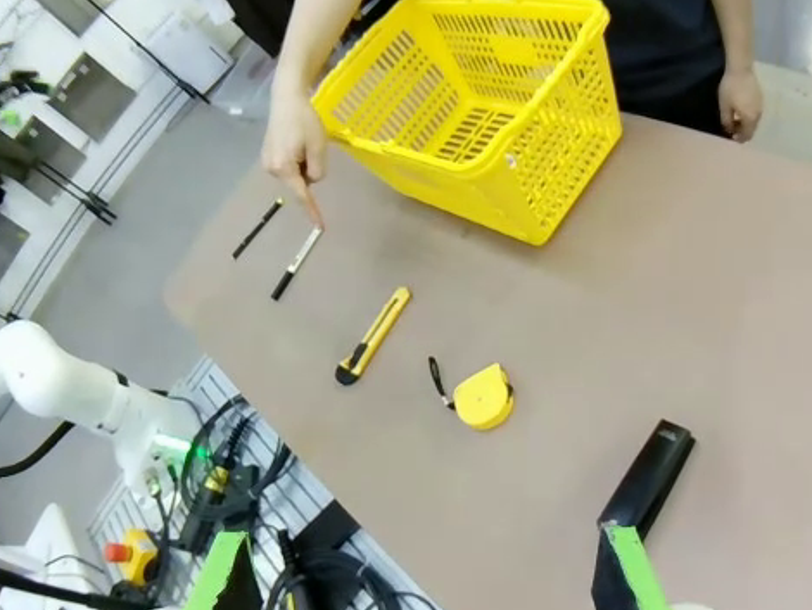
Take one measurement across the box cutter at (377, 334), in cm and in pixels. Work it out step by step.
True size ≈ 14.4 cm
Opposite edges: (340, 383), (411, 291)
Apparent size = √((411 − 340)² + (383 − 291)²) = 116 px
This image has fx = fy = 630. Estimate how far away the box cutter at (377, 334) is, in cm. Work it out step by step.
Depth = focal length × true size / apparent size = 630 × 14.4 / 116 = 78.2 cm
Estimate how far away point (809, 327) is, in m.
0.505
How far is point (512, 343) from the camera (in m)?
0.679
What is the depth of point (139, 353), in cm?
284.3
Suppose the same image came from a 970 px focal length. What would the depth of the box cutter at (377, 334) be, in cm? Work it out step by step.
Depth = focal length × true size / apparent size = 970 × 14.4 / 116 = 120.4 cm
